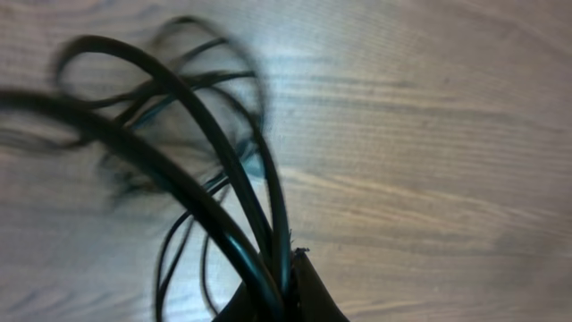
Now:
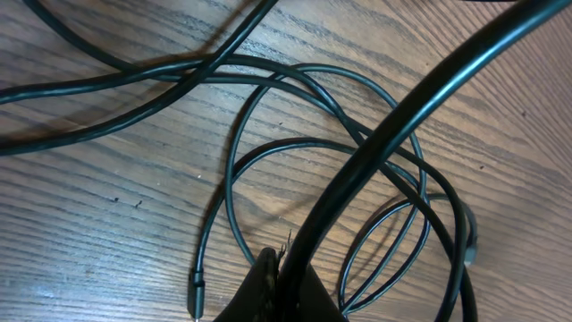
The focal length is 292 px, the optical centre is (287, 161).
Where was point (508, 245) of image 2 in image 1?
[479, 176]
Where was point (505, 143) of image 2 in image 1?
[439, 103]
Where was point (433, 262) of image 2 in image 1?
[409, 196]
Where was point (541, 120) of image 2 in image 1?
[466, 80]
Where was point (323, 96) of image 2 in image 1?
hidden
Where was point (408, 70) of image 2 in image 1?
[342, 79]
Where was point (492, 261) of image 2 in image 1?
[468, 191]
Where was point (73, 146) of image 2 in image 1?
[183, 158]
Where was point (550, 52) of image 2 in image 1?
[452, 36]
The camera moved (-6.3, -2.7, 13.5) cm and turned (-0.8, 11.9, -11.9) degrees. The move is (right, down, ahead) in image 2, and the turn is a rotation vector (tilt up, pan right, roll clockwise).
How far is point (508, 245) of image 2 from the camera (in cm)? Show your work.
Same point in image 1: (479, 176)
Lens distortion: small
With the camera's turn undone = (479, 176) rotated by (0.8, -11.9, 11.9) degrees = (396, 200)
Disparity in x = 396 - 508 = -112 px
Pixels from centre = 396 - 287 = 109 px
Depth = (focal length * move right - pixels from centre * move ahead) / disparity = (292 * (-6.3) - 109 * 13.5) / (-112) = (-1839.6 - 1471.5) / (-112) = -3311.1 / (-112) = 29.6 cm
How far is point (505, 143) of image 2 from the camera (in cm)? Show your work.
Same point in image 1: (439, 103)
Lens distortion: small
With the camera's turn undone = (439, 103) rotated by (0.8, -11.9, 11.9) degrees = (377, 128)
Disparity in x = 377 - 505 = -128 px
Pixels from centre = 377 - 287 = 90 px
Depth = (focal length * move right - pixels from centre * move ahead) / disparity = (292 * (-6.3) - 90 * 13.5) / (-128) = (-1839.6 - 1215) / (-128) = -3054.6 / (-128) = 23.9 cm
